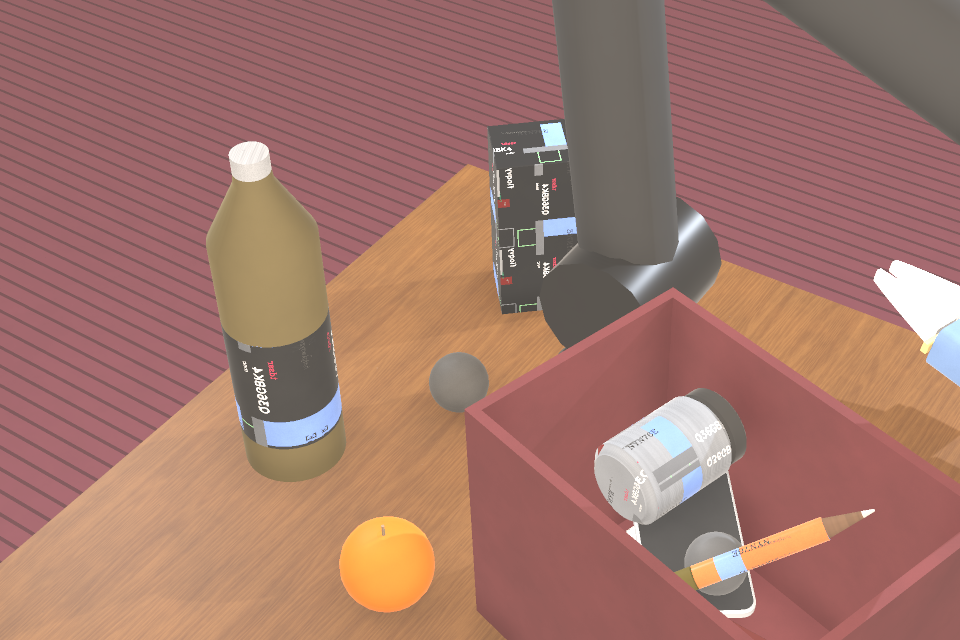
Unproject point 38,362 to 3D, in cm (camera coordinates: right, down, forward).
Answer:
(-76.8, 7.4, 273.9)

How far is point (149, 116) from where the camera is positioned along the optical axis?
130.46 inches

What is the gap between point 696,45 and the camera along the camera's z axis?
344.5 cm

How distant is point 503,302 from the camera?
1493mm

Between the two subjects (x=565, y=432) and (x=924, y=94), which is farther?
(x=565, y=432)

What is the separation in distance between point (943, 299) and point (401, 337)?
1.611 feet

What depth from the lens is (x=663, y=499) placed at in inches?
42.66

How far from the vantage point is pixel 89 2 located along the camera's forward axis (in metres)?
3.690

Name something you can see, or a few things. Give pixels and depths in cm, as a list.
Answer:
- box (529, 208): 142.4 cm
- bottle (276, 323): 123.1 cm

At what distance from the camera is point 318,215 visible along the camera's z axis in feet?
9.940

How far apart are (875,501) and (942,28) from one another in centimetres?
32.4

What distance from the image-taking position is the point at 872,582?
3.712 feet

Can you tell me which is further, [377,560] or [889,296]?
[889,296]

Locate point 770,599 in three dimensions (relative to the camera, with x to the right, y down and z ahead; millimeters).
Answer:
(227, 218, 1229)

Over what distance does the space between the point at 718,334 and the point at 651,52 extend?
0.211 metres

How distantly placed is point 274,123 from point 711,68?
0.937 meters

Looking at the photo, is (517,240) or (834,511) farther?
(517,240)

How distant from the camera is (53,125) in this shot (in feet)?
10.831
